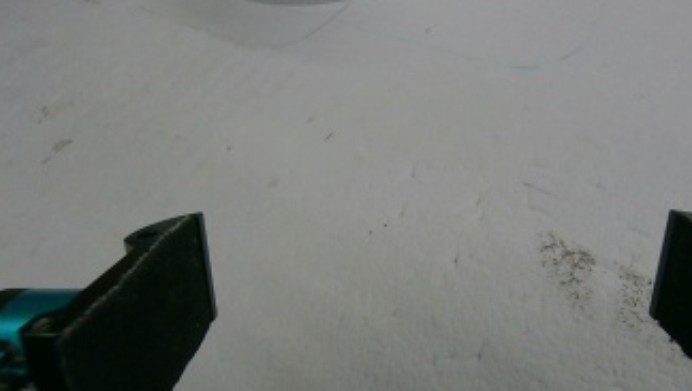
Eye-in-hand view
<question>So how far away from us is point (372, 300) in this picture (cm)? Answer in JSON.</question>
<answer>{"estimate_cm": 15.0}</answer>
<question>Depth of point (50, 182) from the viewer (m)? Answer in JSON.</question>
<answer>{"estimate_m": 0.210}</answer>
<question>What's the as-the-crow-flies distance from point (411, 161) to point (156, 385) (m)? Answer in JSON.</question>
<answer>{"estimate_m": 0.130}</answer>
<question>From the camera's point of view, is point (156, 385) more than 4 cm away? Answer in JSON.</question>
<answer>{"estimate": true}</answer>
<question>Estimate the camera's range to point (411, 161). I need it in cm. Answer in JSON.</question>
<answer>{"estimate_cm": 18.6}</answer>
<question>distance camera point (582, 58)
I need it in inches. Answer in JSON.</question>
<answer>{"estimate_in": 8.3}</answer>
